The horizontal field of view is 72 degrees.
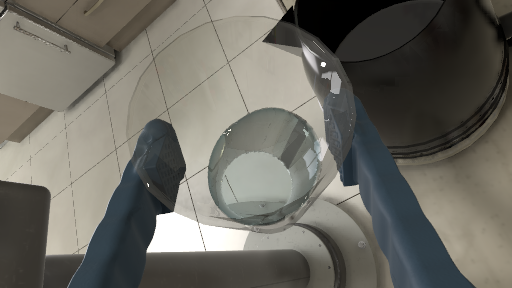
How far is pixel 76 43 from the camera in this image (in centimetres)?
204.3

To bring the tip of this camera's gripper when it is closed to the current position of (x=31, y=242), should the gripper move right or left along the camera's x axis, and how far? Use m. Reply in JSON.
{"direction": "left", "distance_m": 0.280}

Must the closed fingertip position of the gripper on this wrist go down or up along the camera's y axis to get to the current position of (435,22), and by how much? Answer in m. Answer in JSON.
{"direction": "up", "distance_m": 0.068}

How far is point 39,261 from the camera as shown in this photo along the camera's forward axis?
445 mm

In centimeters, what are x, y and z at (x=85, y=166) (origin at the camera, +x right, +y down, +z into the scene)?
(-108.7, 14.3, 223.9)

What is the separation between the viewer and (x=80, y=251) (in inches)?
81.22

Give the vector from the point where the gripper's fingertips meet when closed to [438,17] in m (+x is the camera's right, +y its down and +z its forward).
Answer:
(0.111, -0.071, 0.032)

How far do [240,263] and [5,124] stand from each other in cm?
239.5

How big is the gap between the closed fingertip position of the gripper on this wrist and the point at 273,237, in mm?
1154

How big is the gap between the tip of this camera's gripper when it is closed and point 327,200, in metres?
1.22

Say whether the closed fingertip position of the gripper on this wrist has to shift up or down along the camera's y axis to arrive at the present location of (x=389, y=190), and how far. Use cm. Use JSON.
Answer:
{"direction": "down", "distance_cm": 1.9}

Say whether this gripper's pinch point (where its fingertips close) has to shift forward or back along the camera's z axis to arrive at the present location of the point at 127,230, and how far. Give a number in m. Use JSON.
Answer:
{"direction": "back", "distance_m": 0.062}

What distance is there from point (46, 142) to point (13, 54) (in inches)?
31.46

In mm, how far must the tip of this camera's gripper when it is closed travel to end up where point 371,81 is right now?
109

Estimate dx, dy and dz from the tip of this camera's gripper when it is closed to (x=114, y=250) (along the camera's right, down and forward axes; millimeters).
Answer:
(-41, 37, -70)

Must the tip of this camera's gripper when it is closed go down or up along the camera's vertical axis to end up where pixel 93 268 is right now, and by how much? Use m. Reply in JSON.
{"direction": "down", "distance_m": 0.040}

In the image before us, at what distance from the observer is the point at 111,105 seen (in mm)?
2247

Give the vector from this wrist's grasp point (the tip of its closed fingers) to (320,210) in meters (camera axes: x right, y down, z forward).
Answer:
(0.242, 0.252, 1.129)

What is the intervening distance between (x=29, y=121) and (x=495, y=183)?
117.99 inches

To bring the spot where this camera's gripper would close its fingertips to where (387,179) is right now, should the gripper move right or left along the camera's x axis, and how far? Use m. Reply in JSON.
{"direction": "right", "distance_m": 0.044}
